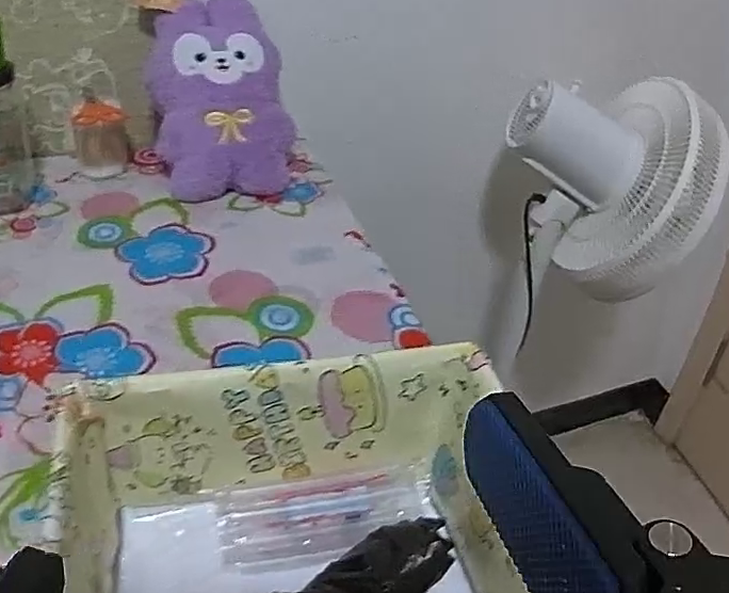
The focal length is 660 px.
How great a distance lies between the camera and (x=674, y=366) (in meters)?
1.38

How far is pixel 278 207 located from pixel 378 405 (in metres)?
0.35

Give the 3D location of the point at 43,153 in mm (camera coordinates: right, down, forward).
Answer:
(-365, -162, 675)

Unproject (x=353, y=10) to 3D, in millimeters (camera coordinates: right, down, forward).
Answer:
(-3, -328, 712)

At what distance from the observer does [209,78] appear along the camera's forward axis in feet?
1.94

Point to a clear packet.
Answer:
[313,524]

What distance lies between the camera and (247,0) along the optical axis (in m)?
0.66

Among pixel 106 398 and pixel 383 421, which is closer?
pixel 106 398

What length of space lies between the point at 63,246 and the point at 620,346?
1.11 metres

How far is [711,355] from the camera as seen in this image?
125.6 cm

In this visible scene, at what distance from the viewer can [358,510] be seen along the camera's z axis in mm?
313

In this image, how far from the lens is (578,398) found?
134.5 centimetres

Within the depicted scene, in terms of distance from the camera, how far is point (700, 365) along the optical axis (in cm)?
128.6

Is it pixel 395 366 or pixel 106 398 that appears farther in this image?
pixel 395 366

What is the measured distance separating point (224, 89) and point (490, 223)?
0.50 metres

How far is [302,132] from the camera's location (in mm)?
778

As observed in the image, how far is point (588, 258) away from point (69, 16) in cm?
65.4

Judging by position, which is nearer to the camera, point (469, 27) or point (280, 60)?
point (280, 60)
